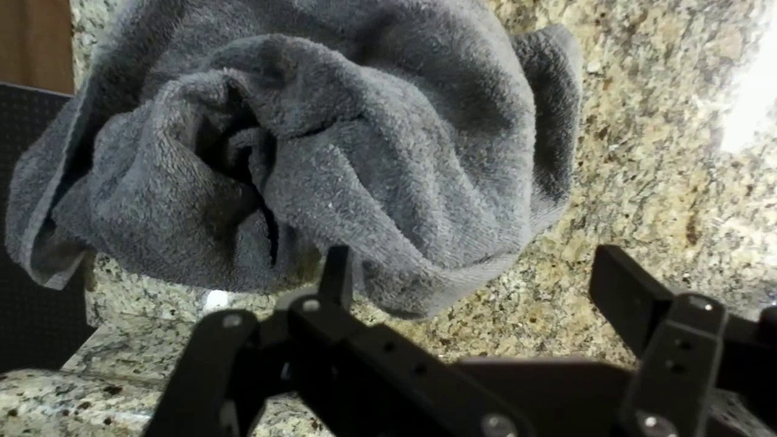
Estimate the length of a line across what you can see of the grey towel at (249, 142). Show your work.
Physical span ≈ 37.0 cm
Opposite edges: (50, 126), (571, 169)
Span in the image = √((571 − 50)² + (169 − 126)²) = 523 px
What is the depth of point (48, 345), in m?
1.362
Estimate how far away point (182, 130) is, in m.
0.237
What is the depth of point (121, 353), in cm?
34.8
